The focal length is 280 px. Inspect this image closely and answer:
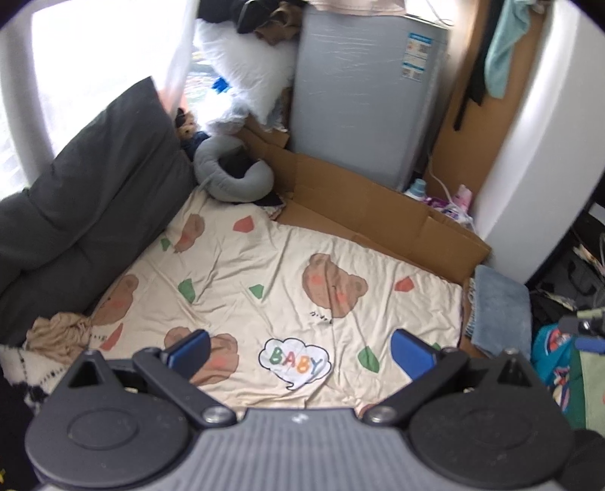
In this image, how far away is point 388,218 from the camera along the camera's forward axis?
2.764 ft

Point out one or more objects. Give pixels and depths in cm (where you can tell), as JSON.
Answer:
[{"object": "grey neck pillow", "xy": [235, 174], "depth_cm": 87.7}, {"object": "grey appliance", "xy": [362, 94], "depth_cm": 68.2}, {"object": "dark grey cushion", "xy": [87, 196], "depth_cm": 51.9}, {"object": "cream bedsheet", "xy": [264, 272], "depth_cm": 79.0}, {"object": "crumpled tan garment", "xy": [56, 335]}, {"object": "blue towel", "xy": [498, 309], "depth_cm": 59.3}]

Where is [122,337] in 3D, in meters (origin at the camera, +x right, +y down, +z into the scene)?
(-0.453, 0.180, 0.607)

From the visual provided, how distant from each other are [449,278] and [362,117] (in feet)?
1.872

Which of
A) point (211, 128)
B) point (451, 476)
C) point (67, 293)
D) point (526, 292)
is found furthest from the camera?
point (211, 128)

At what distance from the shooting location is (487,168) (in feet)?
2.656

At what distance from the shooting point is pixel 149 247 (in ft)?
2.562

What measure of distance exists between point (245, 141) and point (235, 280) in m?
0.503

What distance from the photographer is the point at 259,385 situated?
57.5 cm

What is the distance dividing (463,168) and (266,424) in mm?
1081

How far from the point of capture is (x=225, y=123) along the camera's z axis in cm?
80.1

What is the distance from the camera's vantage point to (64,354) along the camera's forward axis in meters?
0.455

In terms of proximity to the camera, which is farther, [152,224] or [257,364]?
[152,224]

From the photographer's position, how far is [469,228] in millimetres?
749

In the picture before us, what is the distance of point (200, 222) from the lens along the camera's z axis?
2.740 ft

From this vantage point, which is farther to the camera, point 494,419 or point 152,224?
point 152,224

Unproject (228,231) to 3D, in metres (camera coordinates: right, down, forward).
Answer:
(-0.213, -0.110, 0.837)

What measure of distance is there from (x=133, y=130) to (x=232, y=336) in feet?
1.956
